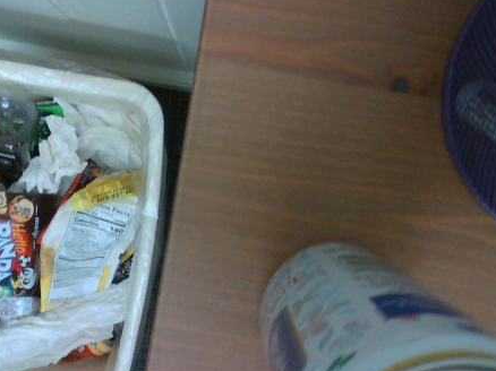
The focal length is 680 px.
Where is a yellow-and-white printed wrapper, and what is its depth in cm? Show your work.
Pixel: (90, 250)
Opposite edges: (42, 242), (134, 242)
Size in pixels = 134 − 42 = 92 px
Real size ≈ 8.7 cm
Distance = focal length × real size ÷ size in pixels = 680 × 8.7 ÷ 92 = 64.3 cm
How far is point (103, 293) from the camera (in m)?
0.704
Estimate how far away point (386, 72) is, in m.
0.256
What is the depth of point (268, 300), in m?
0.230
